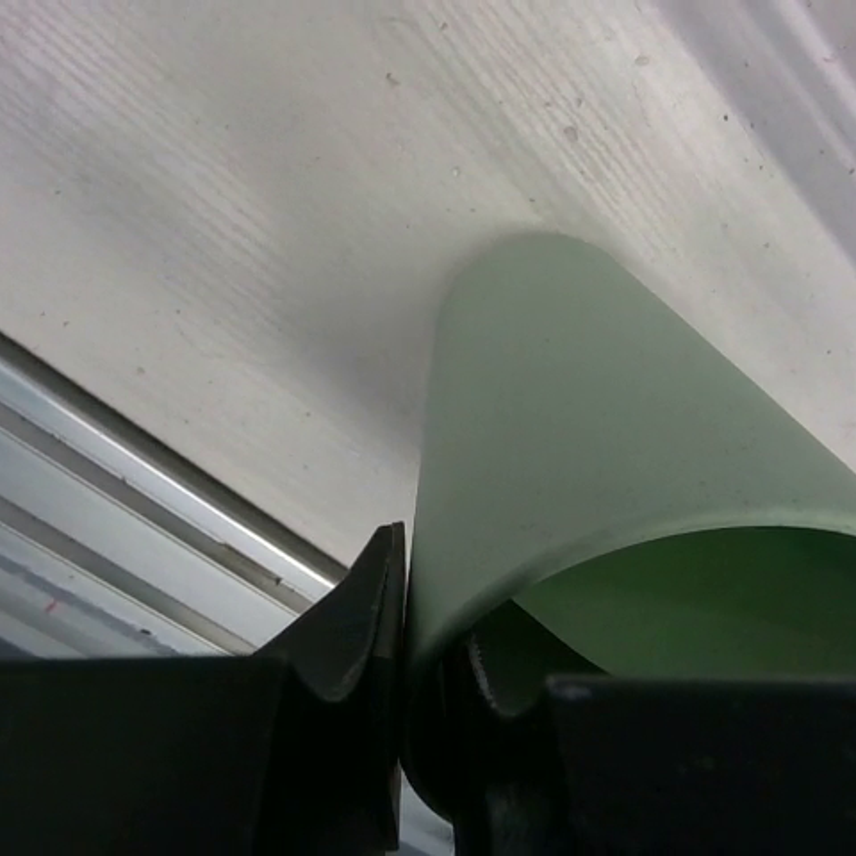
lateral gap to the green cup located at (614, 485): Right 25 millimeters
